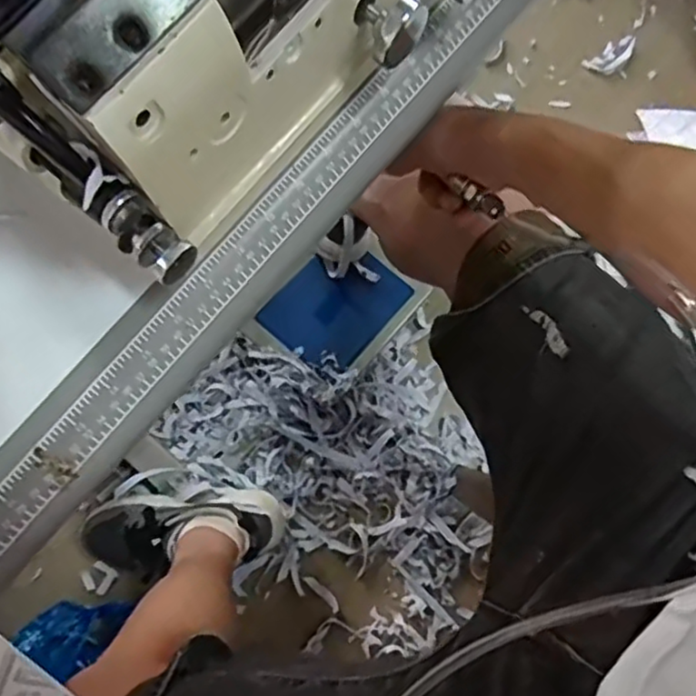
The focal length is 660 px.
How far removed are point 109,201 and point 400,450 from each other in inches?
30.84

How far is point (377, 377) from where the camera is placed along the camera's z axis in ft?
3.408

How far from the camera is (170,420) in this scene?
1.031 meters

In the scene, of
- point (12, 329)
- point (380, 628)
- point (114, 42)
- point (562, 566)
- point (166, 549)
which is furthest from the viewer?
point (380, 628)

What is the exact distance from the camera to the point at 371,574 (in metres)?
0.990

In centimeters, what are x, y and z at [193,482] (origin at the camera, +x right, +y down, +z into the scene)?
(-22.6, 19.5, 96.3)

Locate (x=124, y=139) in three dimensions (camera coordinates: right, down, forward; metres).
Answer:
(-0.088, -0.082, 0.262)

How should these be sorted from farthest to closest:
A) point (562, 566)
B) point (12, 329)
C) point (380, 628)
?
point (380, 628), point (562, 566), point (12, 329)

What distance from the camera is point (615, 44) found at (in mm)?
1155

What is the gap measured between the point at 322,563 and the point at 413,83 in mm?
773

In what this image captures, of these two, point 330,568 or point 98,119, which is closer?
point 98,119

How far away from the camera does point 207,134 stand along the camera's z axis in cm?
30.2

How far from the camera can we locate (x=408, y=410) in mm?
1033

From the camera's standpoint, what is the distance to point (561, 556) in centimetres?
45.3

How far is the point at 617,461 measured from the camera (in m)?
0.470

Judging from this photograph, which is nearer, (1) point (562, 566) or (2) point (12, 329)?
(2) point (12, 329)

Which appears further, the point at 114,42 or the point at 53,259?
the point at 53,259

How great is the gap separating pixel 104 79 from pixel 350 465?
824 millimetres

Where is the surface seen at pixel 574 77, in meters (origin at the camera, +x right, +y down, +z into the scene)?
(0.393, -0.468, 1.146)

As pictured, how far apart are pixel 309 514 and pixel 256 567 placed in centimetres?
11.0

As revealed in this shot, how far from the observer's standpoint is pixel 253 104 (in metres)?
0.313

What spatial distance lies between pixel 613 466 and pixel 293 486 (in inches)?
24.49

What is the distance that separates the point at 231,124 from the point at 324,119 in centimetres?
7.6
